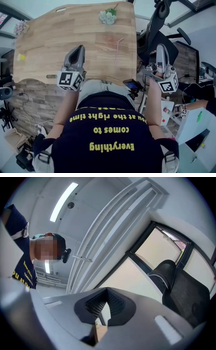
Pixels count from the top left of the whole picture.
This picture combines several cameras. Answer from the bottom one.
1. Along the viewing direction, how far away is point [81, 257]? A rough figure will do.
Depth: 96 cm.
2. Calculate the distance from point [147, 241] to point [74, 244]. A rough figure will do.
Around 235 cm.
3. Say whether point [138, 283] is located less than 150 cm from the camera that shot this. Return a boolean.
true
